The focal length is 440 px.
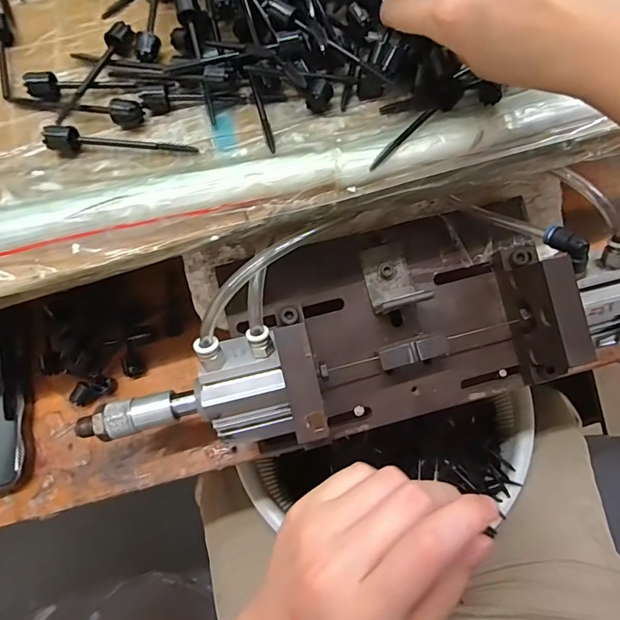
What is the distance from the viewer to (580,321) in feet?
0.883

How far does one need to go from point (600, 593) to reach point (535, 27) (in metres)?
0.472

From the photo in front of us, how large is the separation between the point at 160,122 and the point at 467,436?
451 mm

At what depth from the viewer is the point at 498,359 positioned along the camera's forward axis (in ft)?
1.109

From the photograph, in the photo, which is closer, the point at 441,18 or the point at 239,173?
the point at 441,18

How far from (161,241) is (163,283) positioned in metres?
0.148

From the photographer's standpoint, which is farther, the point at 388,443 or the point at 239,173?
the point at 388,443

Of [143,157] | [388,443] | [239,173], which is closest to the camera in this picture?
[239,173]

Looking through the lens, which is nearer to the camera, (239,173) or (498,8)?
(498,8)

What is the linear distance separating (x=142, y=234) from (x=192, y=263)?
93 millimetres

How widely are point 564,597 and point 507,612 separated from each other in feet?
0.180

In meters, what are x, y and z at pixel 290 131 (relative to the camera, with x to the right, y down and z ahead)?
(-0.012, -0.113, 0.283)

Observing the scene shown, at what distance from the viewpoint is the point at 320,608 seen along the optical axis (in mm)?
170

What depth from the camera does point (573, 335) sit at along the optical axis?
0.877 ft

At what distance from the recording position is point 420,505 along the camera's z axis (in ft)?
0.573

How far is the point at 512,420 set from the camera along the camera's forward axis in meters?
0.531

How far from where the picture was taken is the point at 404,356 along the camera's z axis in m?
0.306

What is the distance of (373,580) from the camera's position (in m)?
0.163

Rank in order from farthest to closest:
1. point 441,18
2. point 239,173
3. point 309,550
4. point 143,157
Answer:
point 143,157, point 239,173, point 441,18, point 309,550

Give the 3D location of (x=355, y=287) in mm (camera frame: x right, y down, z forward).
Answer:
(36, -17, 339)

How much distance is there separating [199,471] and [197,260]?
0.538 feet

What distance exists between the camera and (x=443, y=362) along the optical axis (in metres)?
0.337

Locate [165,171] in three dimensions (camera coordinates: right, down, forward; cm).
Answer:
(-8.4, -8.2, 27.1)
